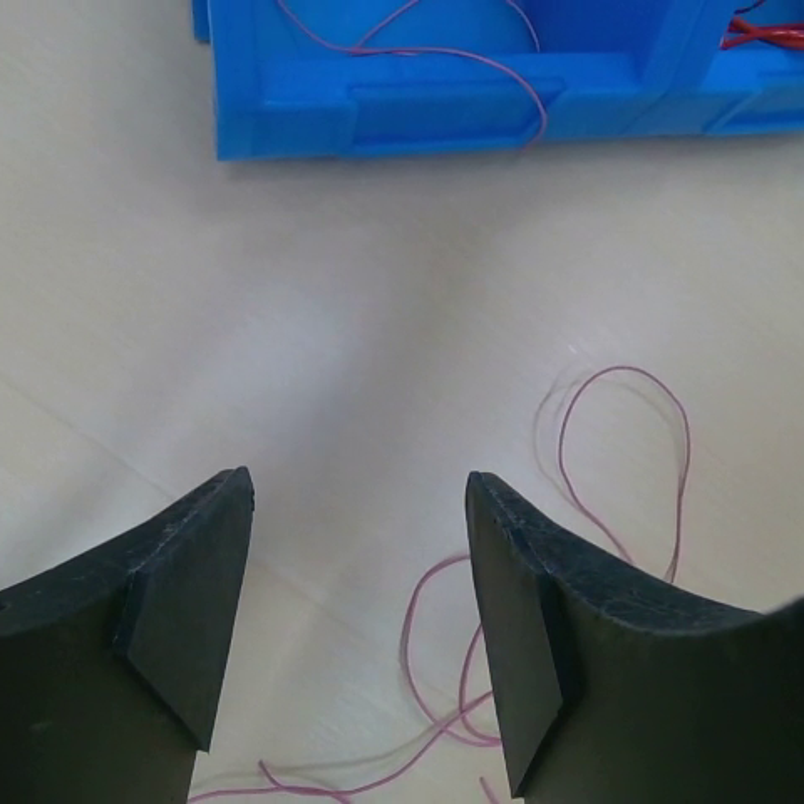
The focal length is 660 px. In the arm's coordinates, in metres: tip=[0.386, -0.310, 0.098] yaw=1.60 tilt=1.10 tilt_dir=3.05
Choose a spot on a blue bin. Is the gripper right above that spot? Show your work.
Blue bin: pixel (625, 67)
Spot straight below the gripper: (316, 502)
Error right in the picture ≈ 0.095 m
Error up in the picture ≈ 0.141 m
Picture right, in the arm's axes = (cos(yaw), sin(yaw)) = (cos(1.60), sin(1.60)) = (-0.029, 1.000)
Picture up, in the arm's axes = (-sin(yaw), cos(yaw)) = (-1.000, -0.029)
Move = error right × picture right + error up × picture up = 0.095 × (-0.029, 1.000) + 0.141 × (-1.000, -0.029) = (-0.144, 0.091) m
Goal = tip + move = (0.386, -0.310) + (-0.144, 0.091) = (0.242, -0.219) m
Length of the move = √((-0.144)² + 0.091²) = 0.170 m
Lined up (within 0.02 m)? 0.170 ≥ 0.02, so no
